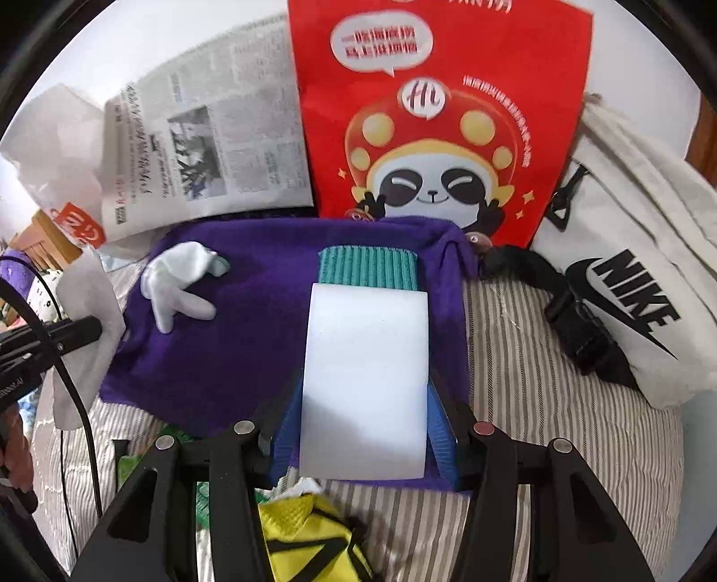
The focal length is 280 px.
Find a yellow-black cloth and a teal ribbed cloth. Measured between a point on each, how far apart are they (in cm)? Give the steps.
Yellow-black cloth: pixel (309, 533), depth ≈ 12.1 cm
Teal ribbed cloth: pixel (368, 267), depth ≈ 23.9 cm
Gap in the image plane ≈ 17.4 cm
Depth gap = 23.9 - 12.1 = 11.8 cm
Distance = sqrt(gap in the image plane^2 + depth gap^2) = sqrt(17.4^2 + 11.8^2) = 21.0 cm
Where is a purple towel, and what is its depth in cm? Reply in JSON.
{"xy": [251, 340], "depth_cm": 22.3}
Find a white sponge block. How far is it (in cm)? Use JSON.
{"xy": [365, 385], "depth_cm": 10.4}
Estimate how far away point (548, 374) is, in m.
0.196
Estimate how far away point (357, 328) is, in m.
0.111
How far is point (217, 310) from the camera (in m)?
0.244
